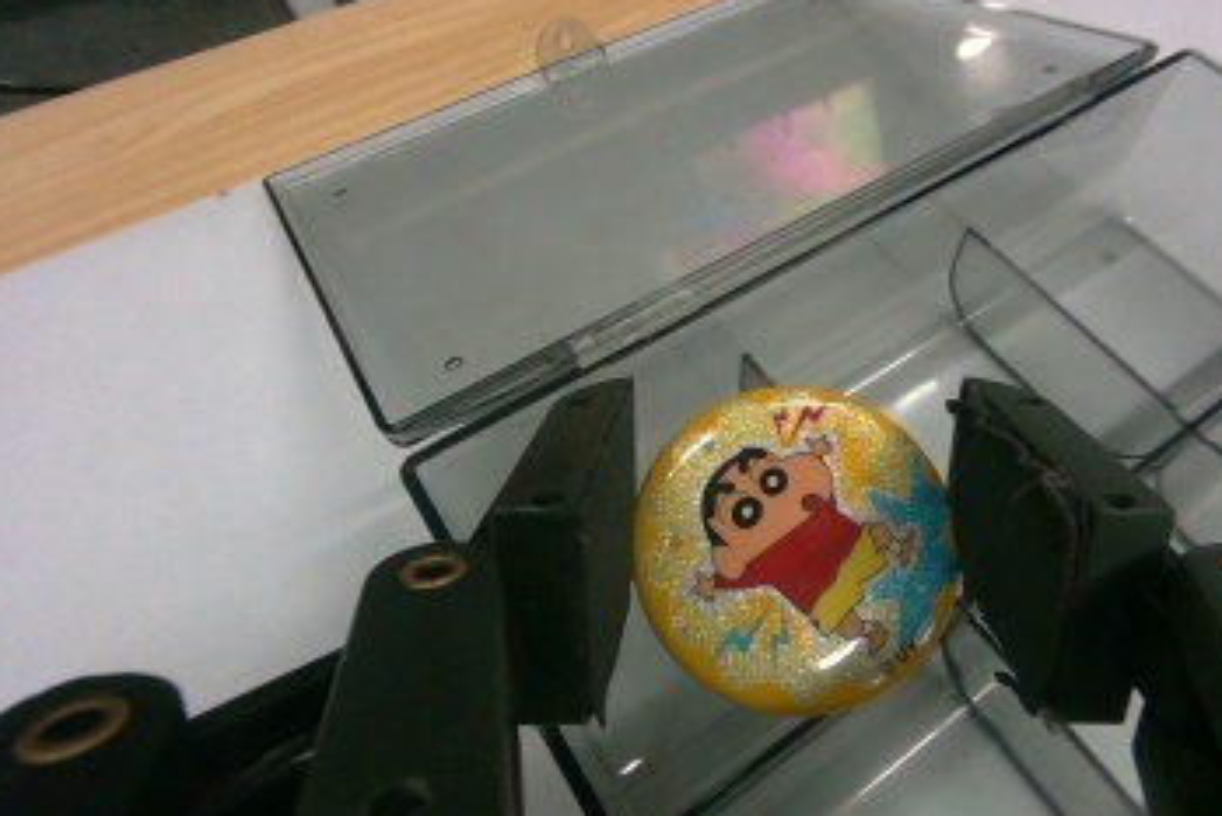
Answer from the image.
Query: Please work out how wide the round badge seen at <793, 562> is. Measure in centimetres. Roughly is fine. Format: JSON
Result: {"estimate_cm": 4}
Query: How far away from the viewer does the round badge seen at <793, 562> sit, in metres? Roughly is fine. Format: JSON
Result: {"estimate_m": 0.09}
